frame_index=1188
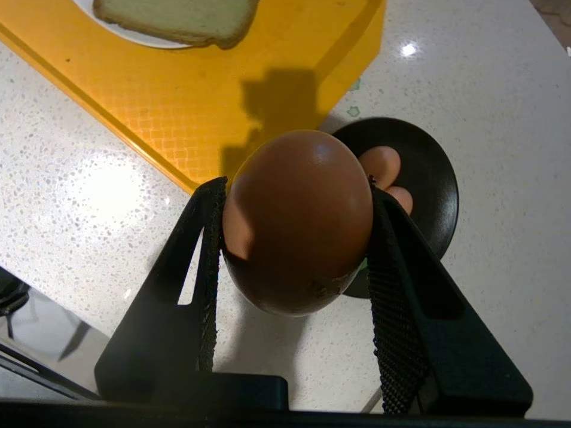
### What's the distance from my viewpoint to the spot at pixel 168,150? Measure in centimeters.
37.9 cm.

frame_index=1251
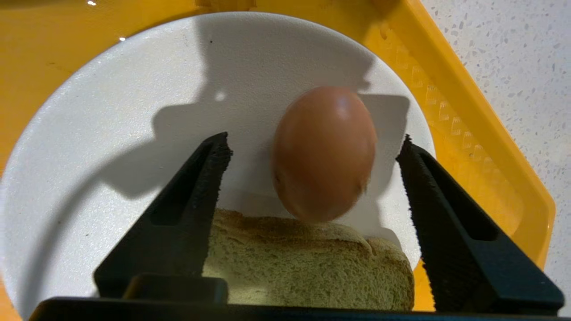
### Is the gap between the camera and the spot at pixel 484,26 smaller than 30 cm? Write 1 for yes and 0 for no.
1

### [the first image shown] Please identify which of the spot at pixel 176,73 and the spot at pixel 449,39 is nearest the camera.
The spot at pixel 176,73.

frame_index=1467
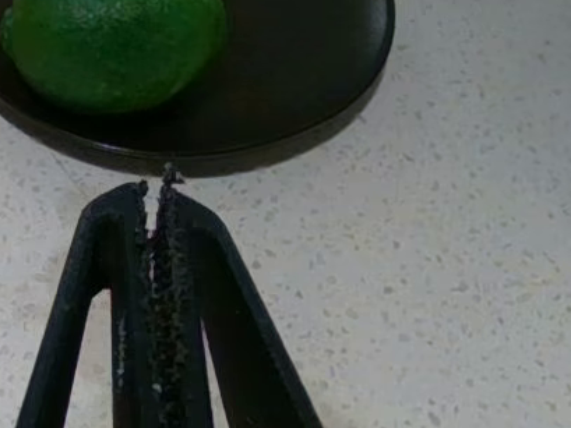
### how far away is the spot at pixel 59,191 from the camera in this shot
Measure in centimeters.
34.2 cm.

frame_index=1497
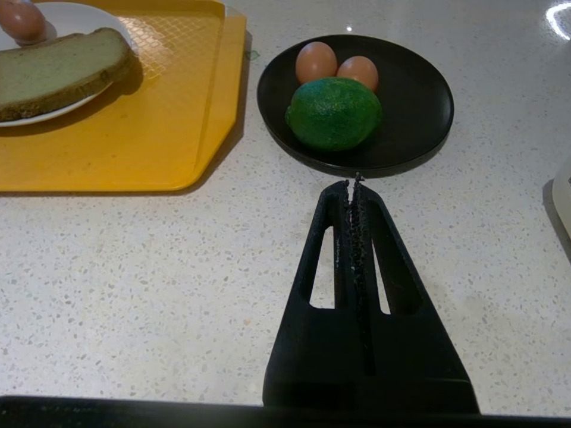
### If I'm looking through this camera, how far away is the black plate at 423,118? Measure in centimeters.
37.9 cm.

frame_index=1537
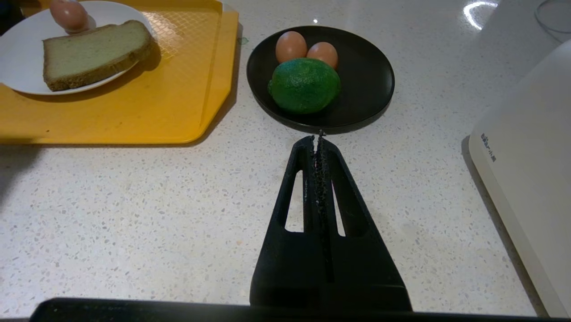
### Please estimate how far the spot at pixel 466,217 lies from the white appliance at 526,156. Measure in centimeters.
8.6 cm.

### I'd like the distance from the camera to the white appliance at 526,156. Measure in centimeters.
26.1 cm.

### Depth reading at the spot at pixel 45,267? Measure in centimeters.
26.2 cm.

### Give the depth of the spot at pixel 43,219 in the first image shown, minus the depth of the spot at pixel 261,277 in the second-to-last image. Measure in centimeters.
5.4 cm.

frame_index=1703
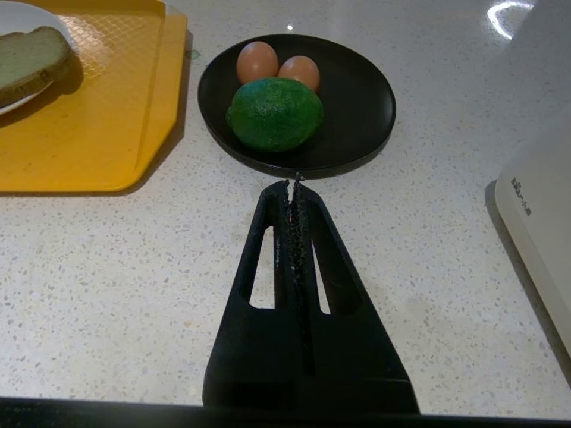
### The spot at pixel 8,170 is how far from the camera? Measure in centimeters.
32.5 cm.

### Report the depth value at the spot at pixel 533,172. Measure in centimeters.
30.8 cm.

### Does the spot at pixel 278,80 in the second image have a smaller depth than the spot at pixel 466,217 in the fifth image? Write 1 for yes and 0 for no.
1

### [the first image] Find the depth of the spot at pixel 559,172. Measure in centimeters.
51.3 cm.

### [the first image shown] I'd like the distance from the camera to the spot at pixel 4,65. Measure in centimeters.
32.7 cm.

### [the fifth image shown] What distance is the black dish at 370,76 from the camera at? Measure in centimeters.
40.1 cm.

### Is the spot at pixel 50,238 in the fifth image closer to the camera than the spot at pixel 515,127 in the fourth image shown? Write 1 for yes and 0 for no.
1

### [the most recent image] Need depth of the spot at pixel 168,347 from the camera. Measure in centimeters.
26.7 cm.

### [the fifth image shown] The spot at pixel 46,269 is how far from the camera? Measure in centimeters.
26.1 cm.

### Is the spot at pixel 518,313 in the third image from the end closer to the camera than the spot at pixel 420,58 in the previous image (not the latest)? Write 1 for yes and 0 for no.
1

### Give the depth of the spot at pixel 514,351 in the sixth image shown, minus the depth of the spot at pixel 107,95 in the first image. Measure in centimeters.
-5.6 cm.

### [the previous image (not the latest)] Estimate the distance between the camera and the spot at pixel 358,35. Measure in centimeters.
46.6 cm.

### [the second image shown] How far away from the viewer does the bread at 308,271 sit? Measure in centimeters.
13.9 cm.

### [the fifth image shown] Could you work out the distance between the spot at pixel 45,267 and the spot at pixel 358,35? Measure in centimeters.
50.2 cm.

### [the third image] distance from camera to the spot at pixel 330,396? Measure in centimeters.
32.3 cm.

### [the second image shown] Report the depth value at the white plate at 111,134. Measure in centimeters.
10.0 cm.

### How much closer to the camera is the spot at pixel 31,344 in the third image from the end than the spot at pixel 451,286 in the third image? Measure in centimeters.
8.1 cm.

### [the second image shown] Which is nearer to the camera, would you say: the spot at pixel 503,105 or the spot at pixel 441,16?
The spot at pixel 441,16.

